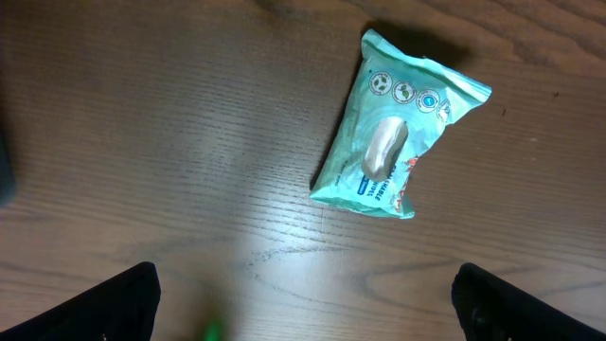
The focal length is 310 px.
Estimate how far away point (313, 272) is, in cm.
29.8
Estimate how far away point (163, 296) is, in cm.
30.4
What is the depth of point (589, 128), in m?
0.240
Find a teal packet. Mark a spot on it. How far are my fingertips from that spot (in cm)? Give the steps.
Where the fingertips would meet: pixel (302, 280), depth ≈ 9.5 cm
Teal packet: pixel (413, 96), depth ≈ 18.4 cm
Forward = object depth - fingertip depth = 18.4 - 9.5 = 8.9 cm
Right of the fingertips ≈ 6.6 cm
Down from the fingertips ≈ -7.9 cm
Straight-line distance = √(forward² + right² + down²) = √(8.9² + 6.6² + (-7.9)²) = 13.6 cm
